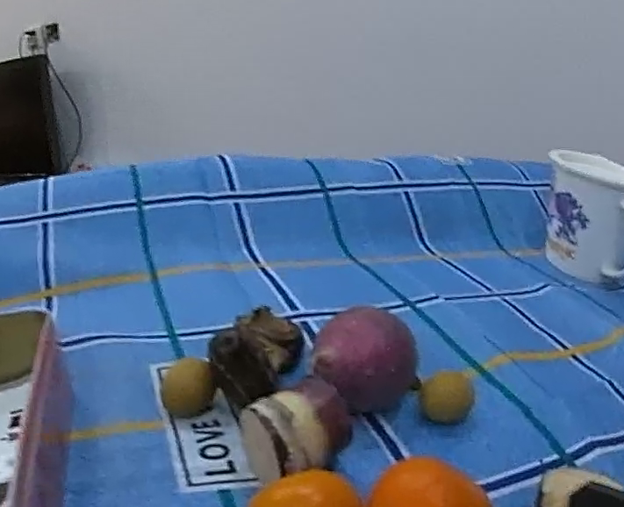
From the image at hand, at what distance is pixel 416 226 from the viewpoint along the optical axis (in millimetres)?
473

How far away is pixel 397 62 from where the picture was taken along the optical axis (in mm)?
1347

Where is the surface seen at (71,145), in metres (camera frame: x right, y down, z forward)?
(-0.833, -0.420, 1.761)

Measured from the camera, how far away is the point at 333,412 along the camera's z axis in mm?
202

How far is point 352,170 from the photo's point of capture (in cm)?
48.8

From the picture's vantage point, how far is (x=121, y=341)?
293 millimetres

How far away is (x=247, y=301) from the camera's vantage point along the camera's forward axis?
13.70 inches

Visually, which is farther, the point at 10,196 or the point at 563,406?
the point at 10,196

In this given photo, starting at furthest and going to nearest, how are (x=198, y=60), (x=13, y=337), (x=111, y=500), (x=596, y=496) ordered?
(x=198, y=60), (x=13, y=337), (x=111, y=500), (x=596, y=496)

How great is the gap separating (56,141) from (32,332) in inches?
64.90

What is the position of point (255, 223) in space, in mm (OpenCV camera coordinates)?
(-45, -25, 436)

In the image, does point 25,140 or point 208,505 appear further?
point 25,140

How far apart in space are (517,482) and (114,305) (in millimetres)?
267

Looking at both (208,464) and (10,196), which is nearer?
(208,464)

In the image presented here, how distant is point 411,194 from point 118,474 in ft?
1.187

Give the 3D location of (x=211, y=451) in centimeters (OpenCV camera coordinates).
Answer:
(-4.3, 8.5, 21.7)

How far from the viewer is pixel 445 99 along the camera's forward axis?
1.338m

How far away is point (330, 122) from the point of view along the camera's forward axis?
146.6 cm

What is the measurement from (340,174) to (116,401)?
0.302 metres

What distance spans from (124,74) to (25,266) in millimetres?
1446

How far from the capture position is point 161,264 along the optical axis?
0.385 metres

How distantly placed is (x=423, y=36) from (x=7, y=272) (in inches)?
48.27

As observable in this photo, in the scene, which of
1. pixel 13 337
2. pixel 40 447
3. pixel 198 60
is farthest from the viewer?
pixel 198 60
